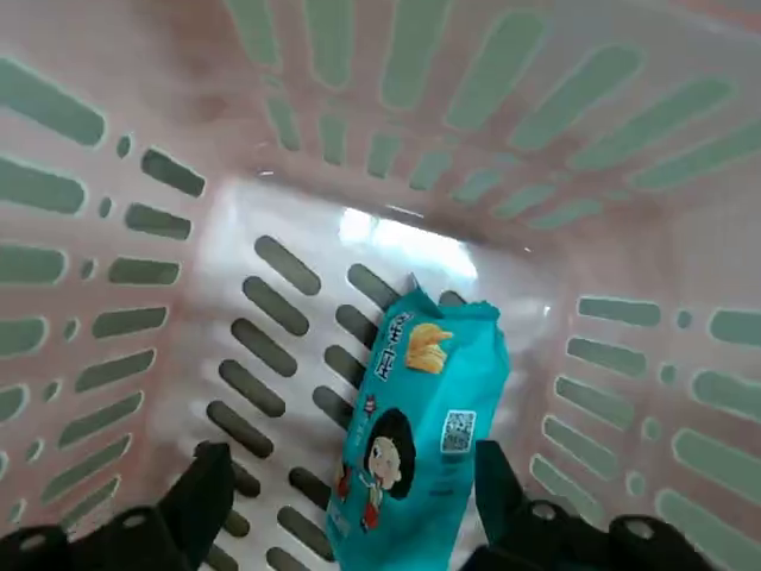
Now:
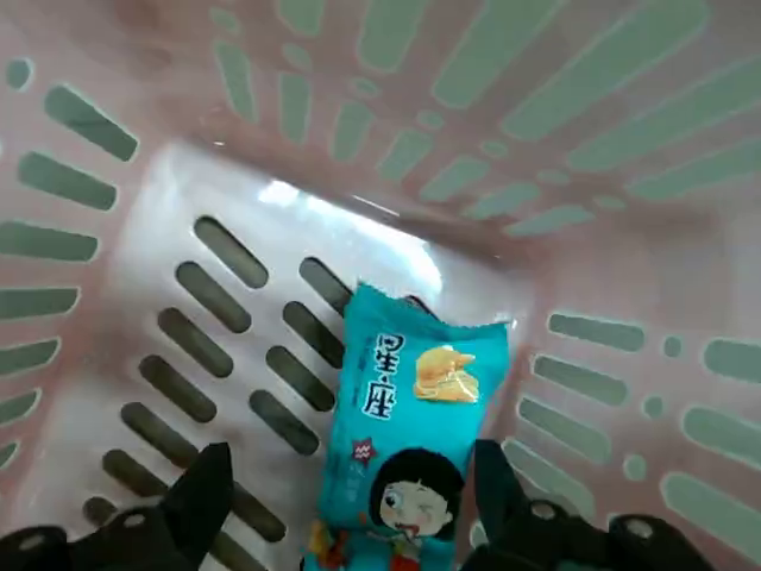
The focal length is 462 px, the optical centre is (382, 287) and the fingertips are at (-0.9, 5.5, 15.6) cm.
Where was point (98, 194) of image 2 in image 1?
[178, 228]
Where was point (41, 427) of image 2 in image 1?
[146, 421]
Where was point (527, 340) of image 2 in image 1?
[560, 324]
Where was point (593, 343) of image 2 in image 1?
[617, 321]
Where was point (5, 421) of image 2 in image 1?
[121, 418]
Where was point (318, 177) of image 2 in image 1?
[359, 194]
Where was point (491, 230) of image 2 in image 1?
[519, 227]
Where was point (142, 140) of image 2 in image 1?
[208, 179]
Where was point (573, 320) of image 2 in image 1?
[599, 302]
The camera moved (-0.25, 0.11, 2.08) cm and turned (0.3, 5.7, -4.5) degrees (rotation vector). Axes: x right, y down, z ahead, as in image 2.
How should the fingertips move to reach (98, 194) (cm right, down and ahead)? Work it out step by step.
In image 1: (178, 228)
Lens distortion: small
Corrected for the turn = (178, 228) rotated by (-0.3, -5.7, 4.5) degrees = (126, 209)
Disparity in x = 126 - 98 = 28 px
Pixels from centre = 126 - 382 = -256 px
Depth = (focal length * move right - pixels from centre * move ahead) / disparity = (462 * (-0.25) - (-256) * 2.08) / 28 = (-115.5 - (-532.48)) / 28 = 416.98 / 28 = 14.9 cm
Right of the camera = (x - centre x) * depth / focal length = (98 - 382) * 14.9 / 462 = -9.2 cm
Down from the camera = (y - centre y) * depth / focal length = (194 - 287) * 14.9 / 462 = -3.0 cm
Offset = (right, down, depth) - fingertips = (-9.2, -3.0, 14.9) - (-0.9, 5.5, 15.6) = (-8.3, -8.5, -0.7) cm
Between the fingers? no
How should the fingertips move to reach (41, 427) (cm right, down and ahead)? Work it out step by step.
In image 1: (146, 421)
Lens distortion: small
Corrected for the turn = (146, 421) rotated by (-0.3, -5.7, 4.5) degrees = (74, 410)
Disparity in x = 74 - 41 = 33 px
Pixels from centre = 74 - 382 = -308 px
Depth = (focal length * move right - pixels from centre * move ahead) / disparity = (462 * (-0.25) - (-308) * 2.08) / 33 = (-115.5 - (-640.64)) / 33 = 525.14 / 33 = 15.9 cm
Right of the camera ≈ -11.9 cm
Down from the camera ≈ 4.9 cm
Offset = (right, down, depth) - fingertips = (-11.9, 4.9, 15.9) - (-0.9, 5.5, 15.6) = (-11.0, -0.6, 0.3) cm
Between the fingers? no
